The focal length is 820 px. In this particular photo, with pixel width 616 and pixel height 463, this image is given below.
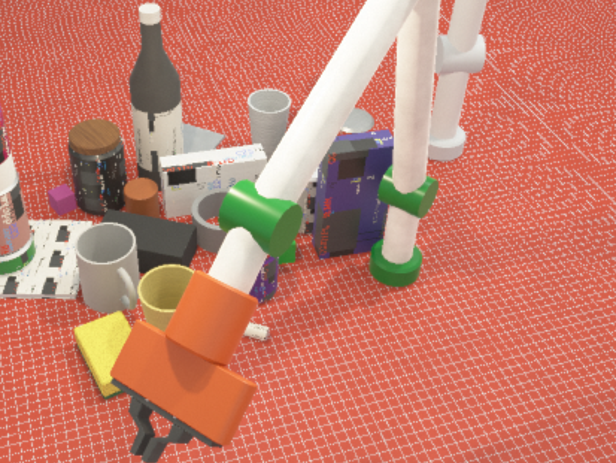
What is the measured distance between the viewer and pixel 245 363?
1.050 metres

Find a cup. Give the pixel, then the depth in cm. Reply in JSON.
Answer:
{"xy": [269, 123], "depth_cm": 129.3}

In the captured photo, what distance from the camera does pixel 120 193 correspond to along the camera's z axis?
1.225 metres

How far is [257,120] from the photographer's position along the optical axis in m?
1.294

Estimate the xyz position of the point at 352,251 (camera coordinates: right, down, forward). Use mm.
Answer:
(65, 29, 1206)

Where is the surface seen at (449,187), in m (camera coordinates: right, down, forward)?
(0.228, -0.072, 1.340)

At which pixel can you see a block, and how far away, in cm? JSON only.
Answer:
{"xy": [61, 199], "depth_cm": 121.8}

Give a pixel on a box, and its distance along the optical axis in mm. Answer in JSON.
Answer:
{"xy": [206, 173], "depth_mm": 1208}

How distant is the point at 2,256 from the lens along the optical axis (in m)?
1.101

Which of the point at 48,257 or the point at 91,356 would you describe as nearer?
the point at 91,356

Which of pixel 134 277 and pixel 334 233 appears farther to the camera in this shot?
pixel 334 233

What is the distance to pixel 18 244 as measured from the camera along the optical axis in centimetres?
110.0

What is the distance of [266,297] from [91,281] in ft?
0.776

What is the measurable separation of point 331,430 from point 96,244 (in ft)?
1.329

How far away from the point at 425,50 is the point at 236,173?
1.416 ft

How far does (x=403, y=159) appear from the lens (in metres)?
1.016

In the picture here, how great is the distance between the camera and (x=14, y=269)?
1118 mm

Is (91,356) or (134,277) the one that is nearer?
(91,356)

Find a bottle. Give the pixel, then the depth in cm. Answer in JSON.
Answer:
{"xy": [154, 99], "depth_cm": 117.3}

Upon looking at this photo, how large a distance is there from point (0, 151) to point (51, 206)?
252 mm

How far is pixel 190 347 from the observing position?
73.1 centimetres
